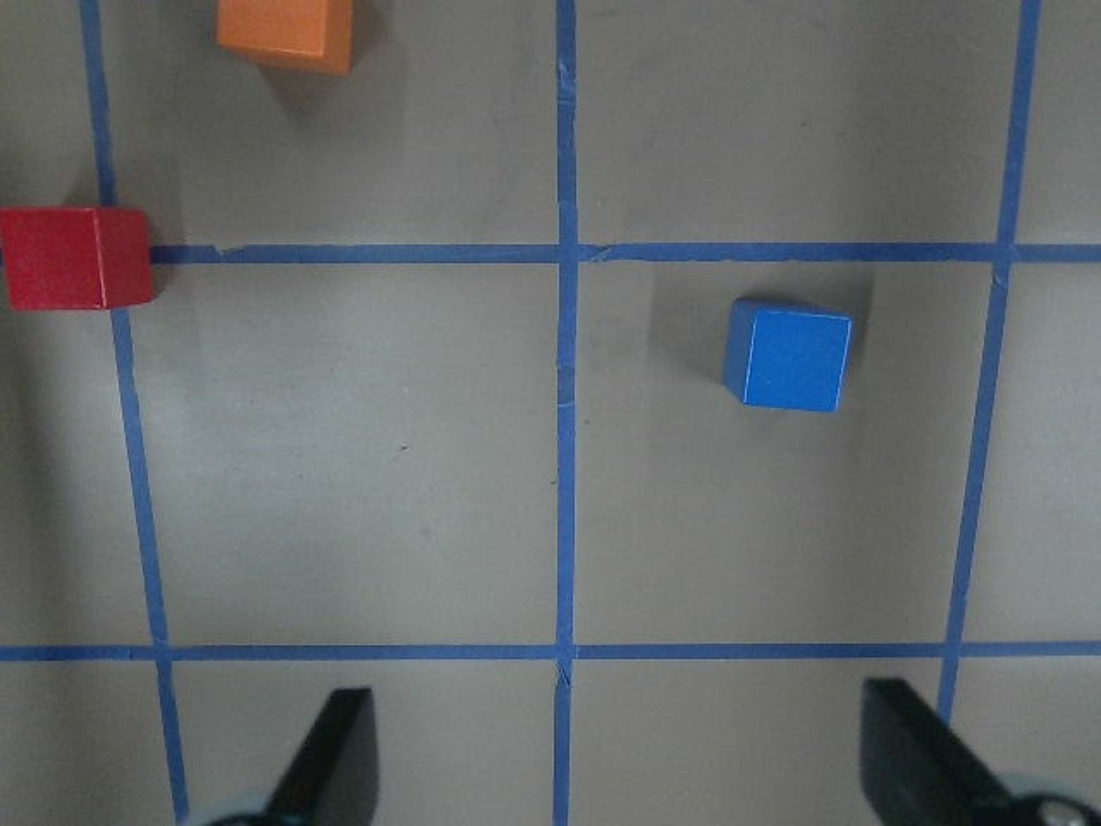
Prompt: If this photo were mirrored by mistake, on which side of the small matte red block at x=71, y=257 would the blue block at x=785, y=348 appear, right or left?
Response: left

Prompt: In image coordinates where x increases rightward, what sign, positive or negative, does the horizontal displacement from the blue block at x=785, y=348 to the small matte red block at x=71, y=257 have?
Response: negative

